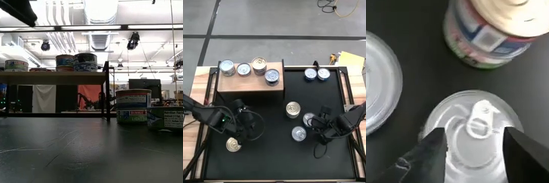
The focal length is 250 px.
(1) I'm wondering how far the surface at [501, 11] is from the gold-topped tin seen at [510, 9]. Reply in plain English.
Solution: About 8 mm.
(2) Please report the distance between the lens and the gold-topped tin seen at [510, 9]. Reply in plain English.
Solution: That's 190 mm.
(3) Which is the closer of the two, the surface at [466, 92] or the pull-tab silver tin seen at [473, 141]? Reply in plain English.
Solution: It's the pull-tab silver tin seen at [473, 141].
(4) Identify whichever of the surface at [496, 72] and the surface at [462, 146] lies farther from the camera. Reply in plain English.
Solution: The surface at [496, 72], I'd say.
(5) Taking the surface at [517, 159] as the closer one, how much farther is the surface at [417, 67]? Reply in plain English.
Solution: I'd say 149 mm.
(6) depth of the surface at [501, 11]
Reply in plain English.
Solution: Looks like 187 mm.
